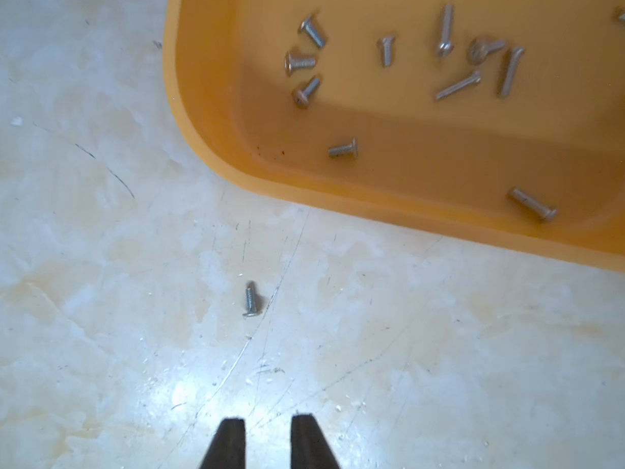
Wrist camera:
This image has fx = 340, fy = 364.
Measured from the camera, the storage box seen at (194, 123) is 13.5 centimeters away.
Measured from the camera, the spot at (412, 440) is 20.9 centimeters away.
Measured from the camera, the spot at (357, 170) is 19.8 centimeters away.
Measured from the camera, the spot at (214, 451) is 7.6 centimeters away.
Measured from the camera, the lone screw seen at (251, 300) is 20.1 centimeters away.
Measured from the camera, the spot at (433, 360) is 20.8 centimeters away.
